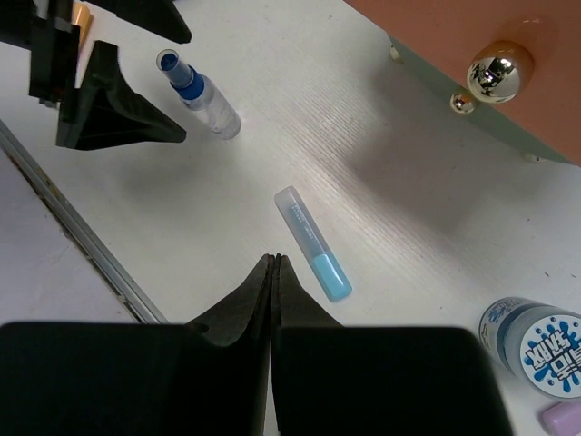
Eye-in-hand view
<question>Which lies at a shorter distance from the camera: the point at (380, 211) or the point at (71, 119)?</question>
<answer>the point at (71, 119)</answer>
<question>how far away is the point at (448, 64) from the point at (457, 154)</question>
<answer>195mm</answer>
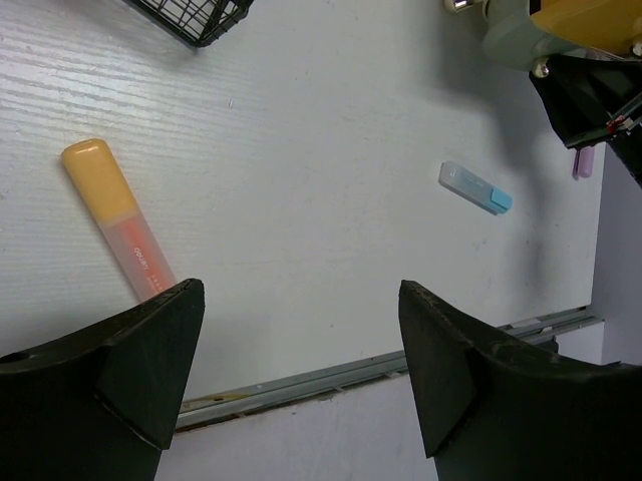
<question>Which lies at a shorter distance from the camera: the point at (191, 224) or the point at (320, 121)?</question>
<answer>the point at (191, 224)</answer>
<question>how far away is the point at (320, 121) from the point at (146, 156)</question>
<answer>135mm</answer>
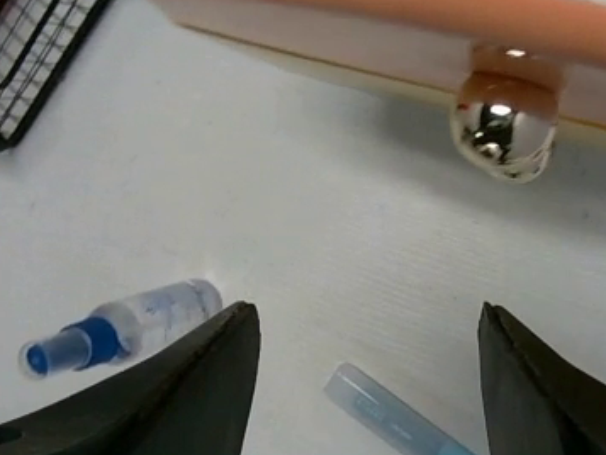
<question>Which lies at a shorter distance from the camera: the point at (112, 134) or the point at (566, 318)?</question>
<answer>the point at (566, 318)</answer>
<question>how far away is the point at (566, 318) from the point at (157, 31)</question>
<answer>287mm</answer>
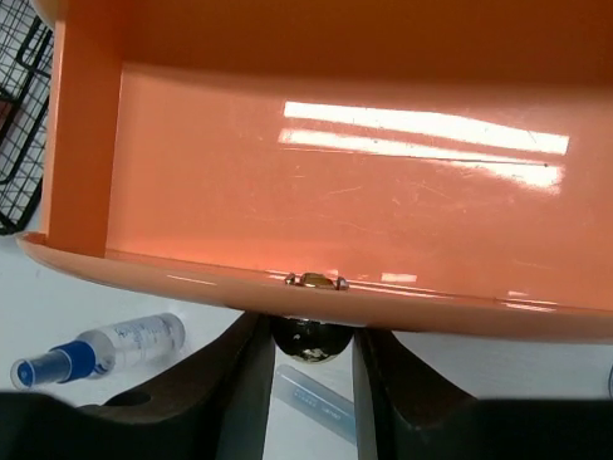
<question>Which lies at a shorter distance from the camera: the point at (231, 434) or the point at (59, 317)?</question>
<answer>the point at (231, 434)</answer>
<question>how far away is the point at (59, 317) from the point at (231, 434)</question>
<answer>387mm</answer>
